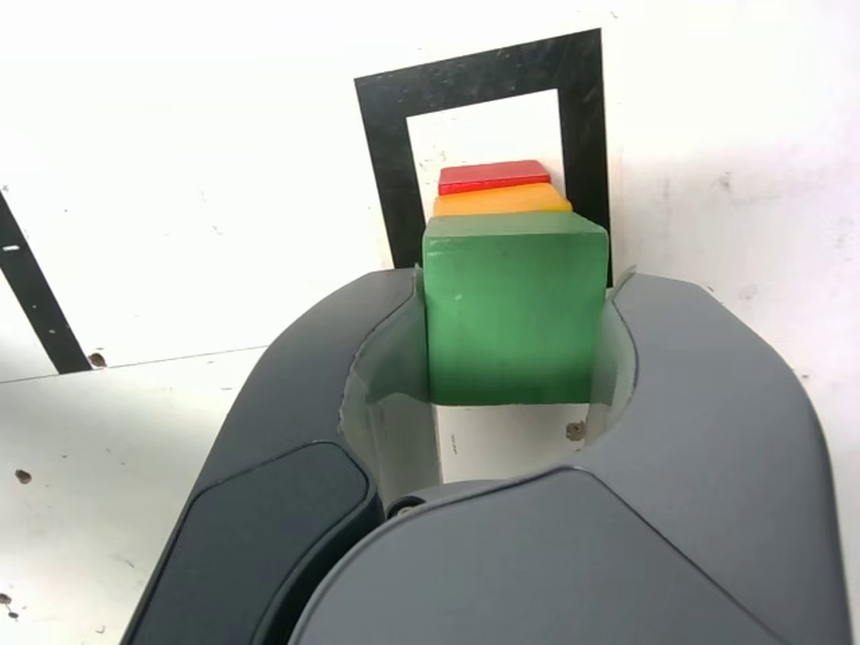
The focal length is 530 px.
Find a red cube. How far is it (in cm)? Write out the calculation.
Pixel: (492, 175)
Edges: (438, 182), (545, 168)
Apparent size = sqrt((545 - 438)**2 + (182 - 168)**2) = 108 px
True size ~ 4.2 cm
Depth = focal length * true size / apparent size = 530 * 4.2 / 108 = 20.6 cm
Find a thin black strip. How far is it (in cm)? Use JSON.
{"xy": [34, 289], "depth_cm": 25.7}
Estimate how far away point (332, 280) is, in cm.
24.6
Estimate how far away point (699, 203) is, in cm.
22.2
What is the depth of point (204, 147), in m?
0.225
